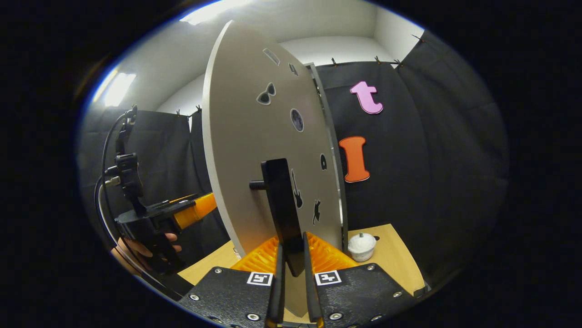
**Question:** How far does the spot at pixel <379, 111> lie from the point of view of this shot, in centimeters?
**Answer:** ~73.0 centimeters

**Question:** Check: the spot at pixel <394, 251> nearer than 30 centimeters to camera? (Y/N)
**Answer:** N

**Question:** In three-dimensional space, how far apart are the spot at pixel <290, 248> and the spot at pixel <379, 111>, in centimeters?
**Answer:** ~95.3 centimeters

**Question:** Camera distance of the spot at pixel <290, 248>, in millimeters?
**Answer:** ~119 millimeters

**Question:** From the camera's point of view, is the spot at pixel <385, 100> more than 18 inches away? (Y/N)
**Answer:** Y

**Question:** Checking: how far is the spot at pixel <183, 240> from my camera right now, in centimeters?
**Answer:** ~87.9 centimeters

